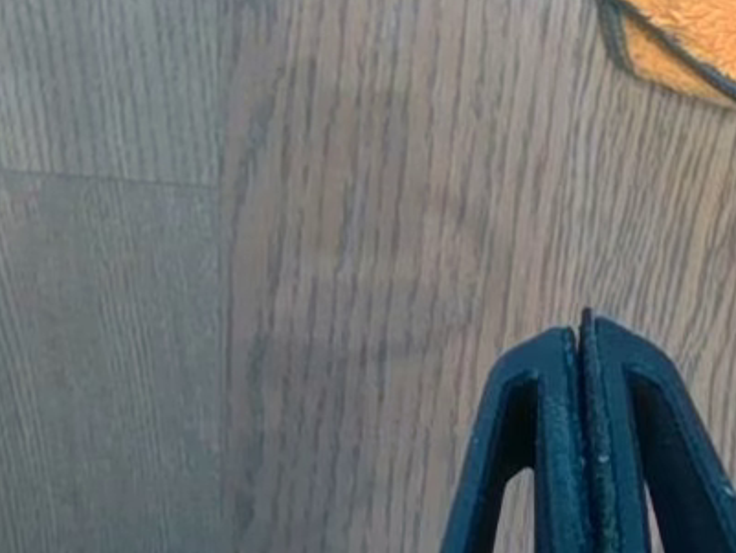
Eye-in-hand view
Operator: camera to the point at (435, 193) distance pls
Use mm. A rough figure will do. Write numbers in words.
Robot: Four hundred forty-one millimetres
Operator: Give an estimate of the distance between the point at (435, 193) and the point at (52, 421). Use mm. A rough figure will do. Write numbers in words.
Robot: One hundred eighty-four millimetres
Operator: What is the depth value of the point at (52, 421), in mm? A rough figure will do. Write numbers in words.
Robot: Four hundred ninety millimetres
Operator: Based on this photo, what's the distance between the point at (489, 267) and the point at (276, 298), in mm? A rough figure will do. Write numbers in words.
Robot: Eighty-three millimetres
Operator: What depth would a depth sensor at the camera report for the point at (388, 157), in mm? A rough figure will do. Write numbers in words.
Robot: Four hundred forty-one millimetres
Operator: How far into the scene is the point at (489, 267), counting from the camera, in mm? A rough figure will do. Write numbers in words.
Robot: Four hundred forty-five millimetres
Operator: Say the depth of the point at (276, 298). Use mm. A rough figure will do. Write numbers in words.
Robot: Four hundred sixty-one millimetres
